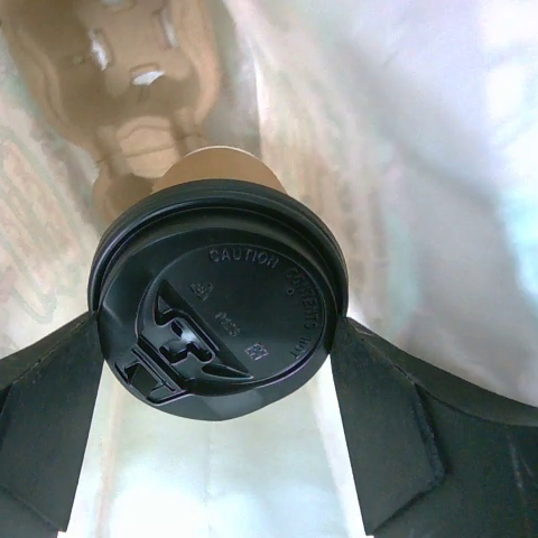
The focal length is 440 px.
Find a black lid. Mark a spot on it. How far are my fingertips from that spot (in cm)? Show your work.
Where the fingertips would meet: pixel (216, 323), depth ≈ 14.9 cm
Black lid: pixel (219, 280), depth ≈ 14.1 cm
Forward = object depth − fingertip depth = 14.1 − 14.9 = -0.8 cm
Right of the fingertips ≈ 0.1 cm
Down from the fingertips ≈ -1.4 cm
Straight-line distance = √(forward² + right² + down²) = √((-0.8)² + 0.1² + (-1.4)²) = 1.6 cm
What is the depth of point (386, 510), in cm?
9.5
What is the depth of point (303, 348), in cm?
14.2
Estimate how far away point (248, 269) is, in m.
0.138
